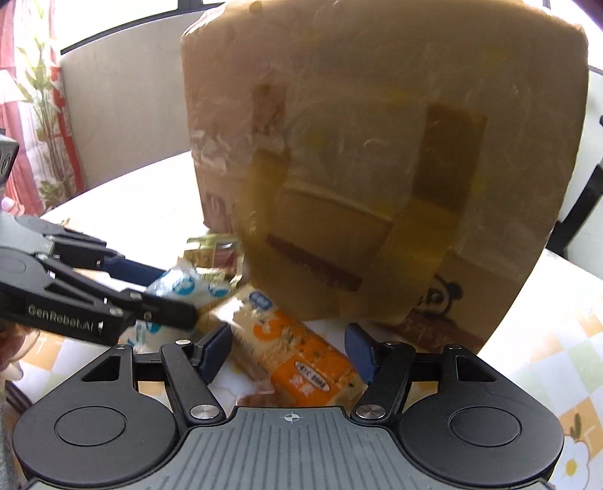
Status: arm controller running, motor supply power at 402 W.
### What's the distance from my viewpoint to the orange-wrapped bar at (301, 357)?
about 0.122m

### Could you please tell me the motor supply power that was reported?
402 W

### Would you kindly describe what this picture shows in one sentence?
Two black grippers reach towards small snack packets on a table, in front of a large brown cardboard box wrapped in clear plastic and tape.

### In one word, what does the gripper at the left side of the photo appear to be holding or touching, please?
Packet

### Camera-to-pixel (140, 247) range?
about 0.291m

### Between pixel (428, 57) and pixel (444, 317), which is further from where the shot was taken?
pixel (444, 317)

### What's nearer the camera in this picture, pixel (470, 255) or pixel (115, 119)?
pixel (470, 255)

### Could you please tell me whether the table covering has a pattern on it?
Yes, the table covering has a pattern of coloured squares and flowers.

